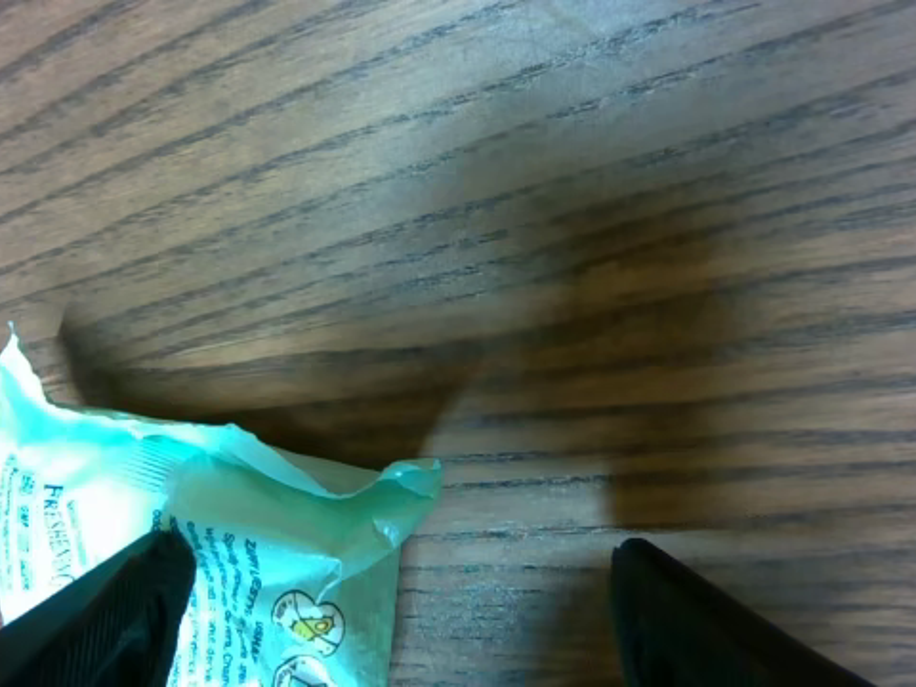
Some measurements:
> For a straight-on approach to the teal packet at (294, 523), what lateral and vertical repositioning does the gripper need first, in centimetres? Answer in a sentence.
1.5 cm to the left and 0.8 cm up should do it.
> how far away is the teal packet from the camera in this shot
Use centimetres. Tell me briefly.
Looks like 9.2 cm.
